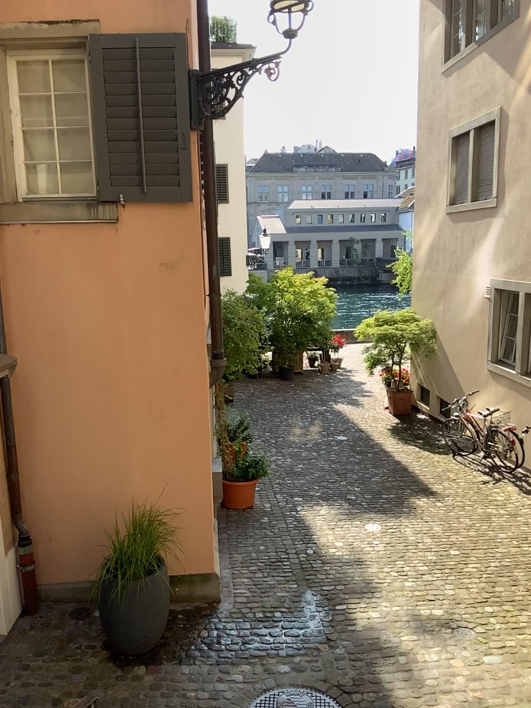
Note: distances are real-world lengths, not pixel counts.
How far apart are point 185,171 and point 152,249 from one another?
671 mm

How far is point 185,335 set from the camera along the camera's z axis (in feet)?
16.1

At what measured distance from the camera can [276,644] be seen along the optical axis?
15.4 feet

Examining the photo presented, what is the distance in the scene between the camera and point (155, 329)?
16.1 feet

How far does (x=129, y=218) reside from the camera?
477 cm

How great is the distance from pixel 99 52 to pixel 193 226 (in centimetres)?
148

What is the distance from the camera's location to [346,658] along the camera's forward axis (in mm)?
4488

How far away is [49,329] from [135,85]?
205 cm

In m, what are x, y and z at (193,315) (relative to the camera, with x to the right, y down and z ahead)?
(-0.60, -0.30, 4.87)

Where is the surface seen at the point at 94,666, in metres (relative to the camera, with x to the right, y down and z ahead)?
(-1.31, 2.39, 4.48)

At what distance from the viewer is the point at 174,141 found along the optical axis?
4.61 m

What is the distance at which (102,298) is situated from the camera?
4.86 meters

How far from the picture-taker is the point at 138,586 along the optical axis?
4.37 m

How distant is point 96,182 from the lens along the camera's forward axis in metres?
4.70

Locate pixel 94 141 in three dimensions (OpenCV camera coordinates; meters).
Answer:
(-1.36, -1.66, 4.63)
